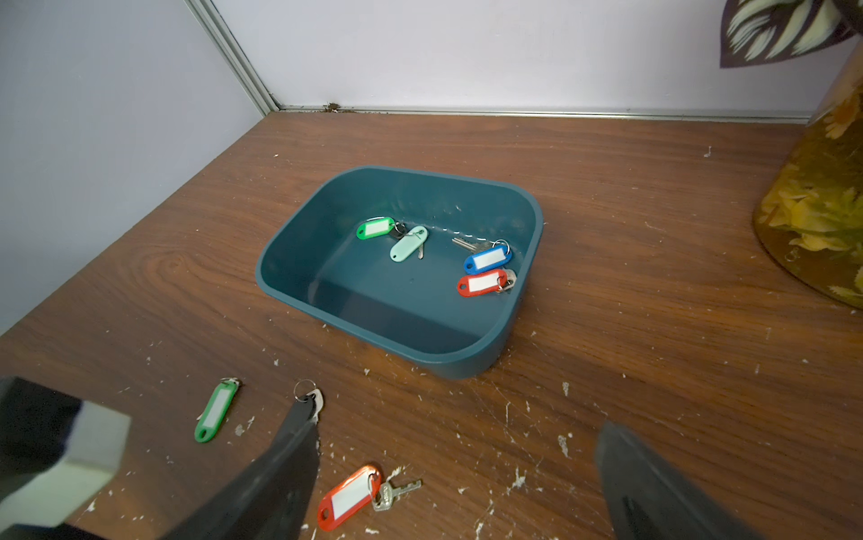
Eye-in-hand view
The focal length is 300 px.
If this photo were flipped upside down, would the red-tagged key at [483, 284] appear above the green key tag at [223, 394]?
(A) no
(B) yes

(A) no

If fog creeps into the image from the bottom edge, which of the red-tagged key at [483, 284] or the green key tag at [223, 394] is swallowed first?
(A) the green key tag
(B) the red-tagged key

(A) the green key tag

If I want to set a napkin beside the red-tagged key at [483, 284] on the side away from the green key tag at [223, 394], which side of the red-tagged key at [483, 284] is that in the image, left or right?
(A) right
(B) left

(A) right

